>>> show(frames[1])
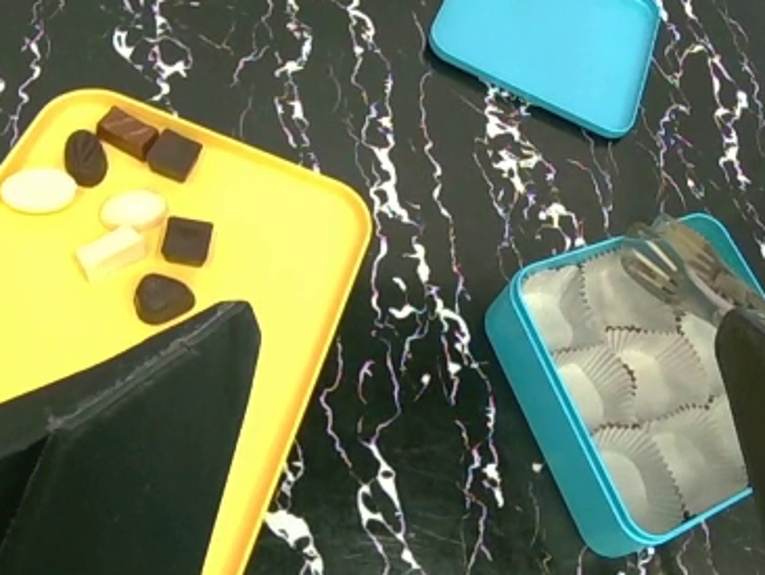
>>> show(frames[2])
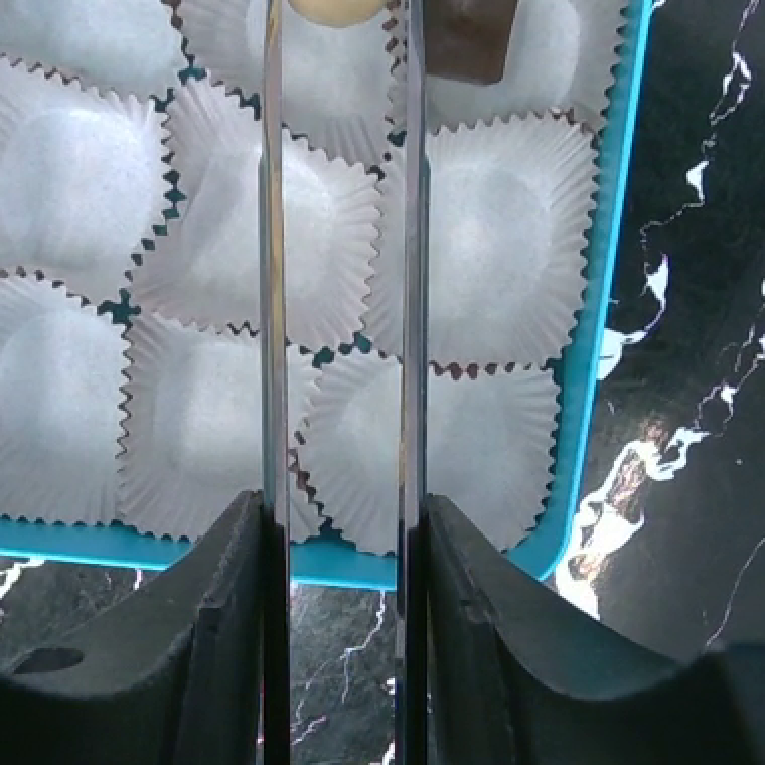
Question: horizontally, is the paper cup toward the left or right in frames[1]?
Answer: Right.

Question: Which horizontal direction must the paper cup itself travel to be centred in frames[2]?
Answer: Right.

